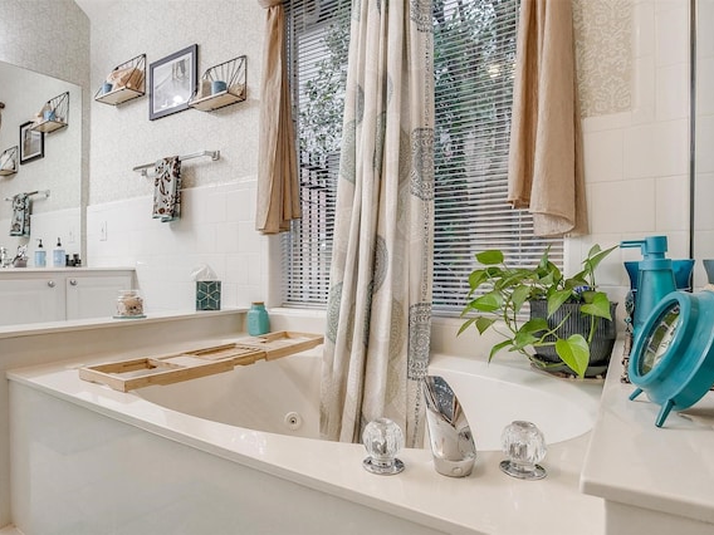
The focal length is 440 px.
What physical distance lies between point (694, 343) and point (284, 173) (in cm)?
176

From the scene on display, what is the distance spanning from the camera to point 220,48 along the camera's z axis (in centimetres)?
234

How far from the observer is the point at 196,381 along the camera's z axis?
1563 millimetres

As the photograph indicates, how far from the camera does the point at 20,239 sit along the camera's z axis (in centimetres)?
279

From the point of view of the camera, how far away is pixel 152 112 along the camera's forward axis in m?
2.66

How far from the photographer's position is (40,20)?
2.84 metres

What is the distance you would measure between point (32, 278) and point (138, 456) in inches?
75.1

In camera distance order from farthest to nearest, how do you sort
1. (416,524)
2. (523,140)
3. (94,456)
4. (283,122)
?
1. (283,122)
2. (523,140)
3. (94,456)
4. (416,524)

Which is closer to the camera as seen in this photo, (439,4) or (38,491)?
(38,491)

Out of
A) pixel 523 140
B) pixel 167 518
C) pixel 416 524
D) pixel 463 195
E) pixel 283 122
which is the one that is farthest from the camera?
pixel 283 122

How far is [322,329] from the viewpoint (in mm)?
1998

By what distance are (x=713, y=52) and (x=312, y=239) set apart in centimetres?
161

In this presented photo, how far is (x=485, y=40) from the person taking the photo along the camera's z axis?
5.43 ft

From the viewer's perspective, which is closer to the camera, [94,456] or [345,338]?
[94,456]

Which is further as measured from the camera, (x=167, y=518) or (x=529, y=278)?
(x=529, y=278)

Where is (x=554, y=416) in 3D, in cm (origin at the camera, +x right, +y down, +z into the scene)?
(51, 38, 112)

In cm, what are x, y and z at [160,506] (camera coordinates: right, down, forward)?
(-40, 49, 90)

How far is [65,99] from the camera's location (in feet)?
9.79

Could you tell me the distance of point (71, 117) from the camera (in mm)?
2993

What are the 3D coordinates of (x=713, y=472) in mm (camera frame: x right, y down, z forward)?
(356, 205, 436)

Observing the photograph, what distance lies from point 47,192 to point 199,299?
165 cm

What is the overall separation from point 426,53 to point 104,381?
1.49 meters

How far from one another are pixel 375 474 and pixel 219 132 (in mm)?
2109
